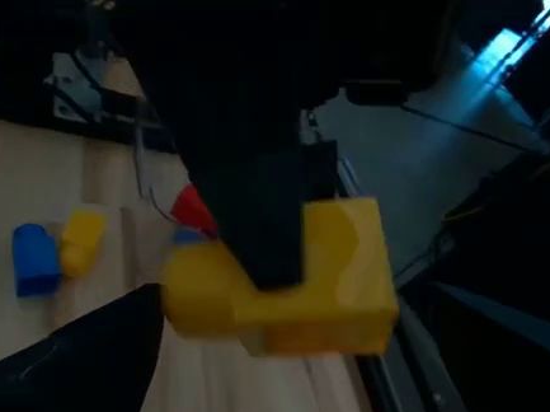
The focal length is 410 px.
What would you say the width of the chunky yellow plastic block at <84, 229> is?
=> Just about 0.032 metres.
